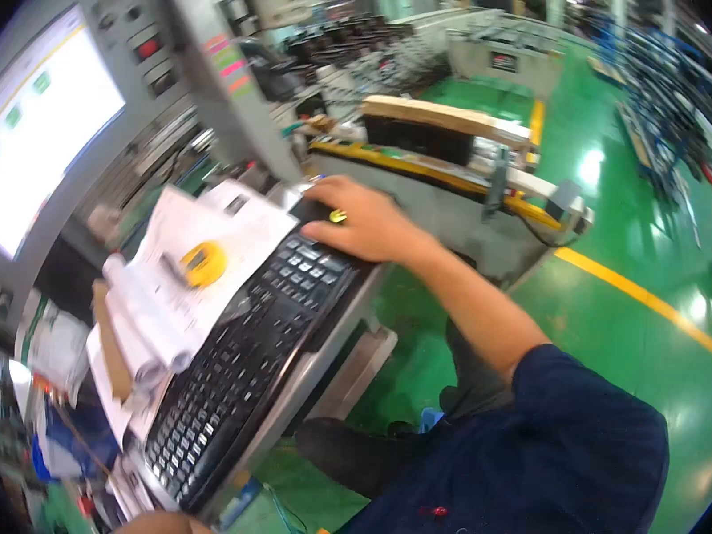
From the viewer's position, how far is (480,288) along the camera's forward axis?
315 millimetres

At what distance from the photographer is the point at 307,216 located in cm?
39.9

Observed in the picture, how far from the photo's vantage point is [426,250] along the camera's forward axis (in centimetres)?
32.2

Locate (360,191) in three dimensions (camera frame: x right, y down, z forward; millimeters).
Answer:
(6, -98, 347)

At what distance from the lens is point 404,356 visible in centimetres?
129.8

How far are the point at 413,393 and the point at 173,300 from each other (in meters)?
1.192

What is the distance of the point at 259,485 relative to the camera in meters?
1.095

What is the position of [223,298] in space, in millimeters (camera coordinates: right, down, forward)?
(-184, 43, 349)

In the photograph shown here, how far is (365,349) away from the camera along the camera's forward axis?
47.81 inches

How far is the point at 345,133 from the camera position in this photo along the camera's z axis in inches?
44.91

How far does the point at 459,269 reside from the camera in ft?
1.039

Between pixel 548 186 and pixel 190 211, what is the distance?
1.069 meters

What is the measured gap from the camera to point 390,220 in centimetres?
33.5

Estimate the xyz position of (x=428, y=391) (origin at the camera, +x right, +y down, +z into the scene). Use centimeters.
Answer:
(37.1, 63.6, 126.5)

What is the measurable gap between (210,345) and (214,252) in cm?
13.3

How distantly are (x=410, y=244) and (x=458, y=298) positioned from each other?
0.091 m
